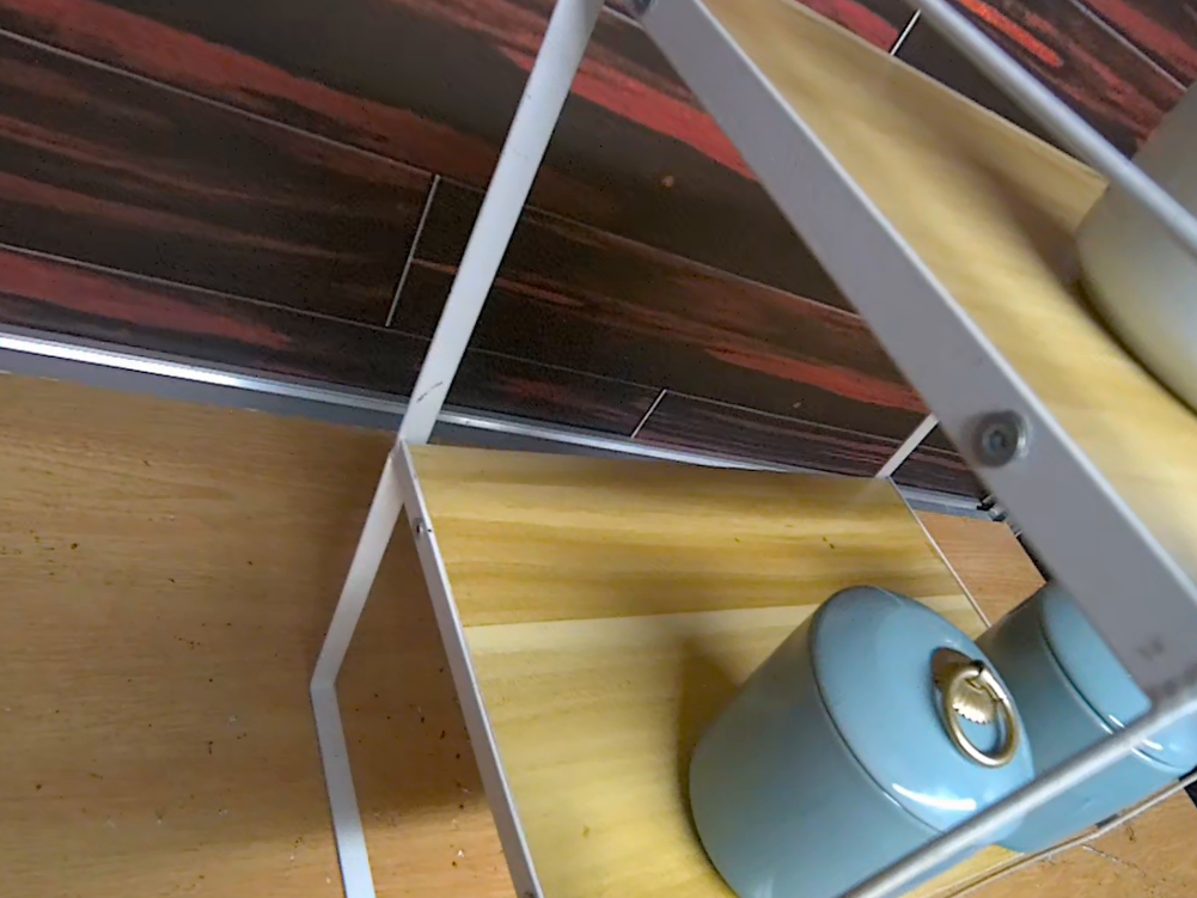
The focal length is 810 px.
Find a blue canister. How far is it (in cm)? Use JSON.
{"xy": [862, 743], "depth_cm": 20.2}
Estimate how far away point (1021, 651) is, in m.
0.291
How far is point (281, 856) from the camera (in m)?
0.348
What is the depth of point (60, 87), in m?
0.365
